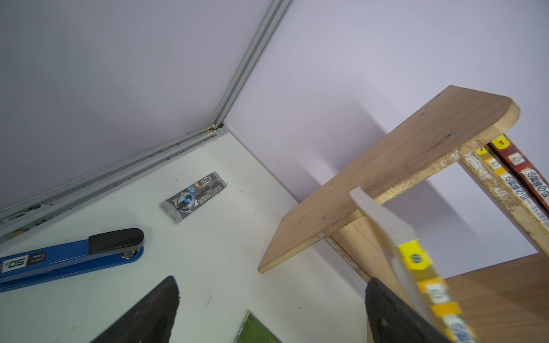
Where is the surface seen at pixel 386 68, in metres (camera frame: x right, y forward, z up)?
(0.297, 0.499, 0.261)

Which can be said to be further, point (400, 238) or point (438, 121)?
point (438, 121)

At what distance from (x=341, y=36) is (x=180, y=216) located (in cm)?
57.8

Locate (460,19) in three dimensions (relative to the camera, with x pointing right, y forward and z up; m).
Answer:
(0.412, 0.419, 0.321)

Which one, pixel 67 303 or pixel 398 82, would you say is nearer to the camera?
pixel 67 303

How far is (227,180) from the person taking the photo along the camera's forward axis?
568 millimetres

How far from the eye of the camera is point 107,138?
35.4cm

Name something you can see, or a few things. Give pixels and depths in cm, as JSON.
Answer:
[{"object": "blue stapler", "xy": [68, 258], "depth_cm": 25.0}, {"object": "yellow book", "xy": [416, 261], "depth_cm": 12.0}, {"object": "grey pen pack", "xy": [194, 197], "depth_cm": 46.4}]

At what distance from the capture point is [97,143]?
1.119 ft

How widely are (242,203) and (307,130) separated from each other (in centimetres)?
30.5

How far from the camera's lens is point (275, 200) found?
654 millimetres

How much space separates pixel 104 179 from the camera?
381 mm

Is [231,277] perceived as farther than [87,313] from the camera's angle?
Yes

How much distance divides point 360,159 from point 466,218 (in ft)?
1.450

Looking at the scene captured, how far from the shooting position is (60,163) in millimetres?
305

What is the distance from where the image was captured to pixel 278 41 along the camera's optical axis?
22.01 inches

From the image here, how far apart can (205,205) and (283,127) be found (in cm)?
35.2

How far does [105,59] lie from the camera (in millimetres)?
258
